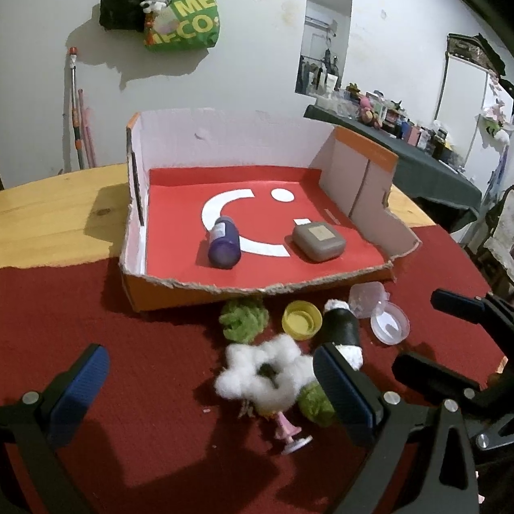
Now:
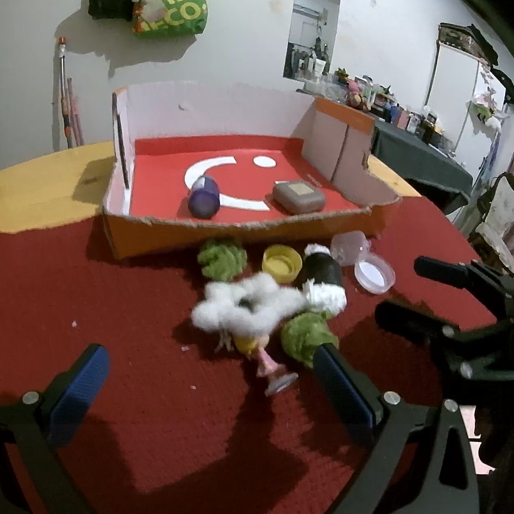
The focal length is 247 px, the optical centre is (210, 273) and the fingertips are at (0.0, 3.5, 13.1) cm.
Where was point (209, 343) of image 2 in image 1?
[231, 409]
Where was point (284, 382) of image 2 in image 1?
[300, 443]
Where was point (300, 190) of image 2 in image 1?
[320, 235]
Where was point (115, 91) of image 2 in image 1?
[129, 124]
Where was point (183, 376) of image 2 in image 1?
[205, 436]
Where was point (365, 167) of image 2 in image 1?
[385, 206]
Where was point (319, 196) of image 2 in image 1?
[340, 240]
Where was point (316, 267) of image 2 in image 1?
[335, 326]
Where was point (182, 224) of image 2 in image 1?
[205, 288]
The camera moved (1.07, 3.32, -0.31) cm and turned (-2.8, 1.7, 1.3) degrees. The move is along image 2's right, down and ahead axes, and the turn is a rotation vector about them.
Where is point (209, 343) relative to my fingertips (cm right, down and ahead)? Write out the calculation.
Match in image 1: (231, 409)
Lens distortion: too large to triangulate
Depth by eye: about 14.7 cm
Right of the camera = (x - centre x) * depth / focal length = (209 - 210) * 14.7 / 247 = -0.1 cm
Down from the camera = (y - centre y) * depth / focal length = (343 - 273) * 14.7 / 247 = 4.2 cm
Offset = (right, down, depth) - fingertips = (-0.1, 4.2, 14.7) - (0.0, 3.5, 13.1) = (-0.1, 0.7, 1.6) cm
Between the fingers? maybe
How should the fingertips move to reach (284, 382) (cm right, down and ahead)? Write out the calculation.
Match in image 1: (300, 443)
Lens distortion: too large to triangulate
Depth by eye: about 11.8 cm
Right of the camera: about 3.9 cm
Down from the camera: about 5.8 cm
Offset = (right, down, depth) - fingertips = (3.9, 5.8, 11.8) - (0.0, 3.5, 13.1) = (3.9, 2.3, -1.3) cm
Between the fingers? no
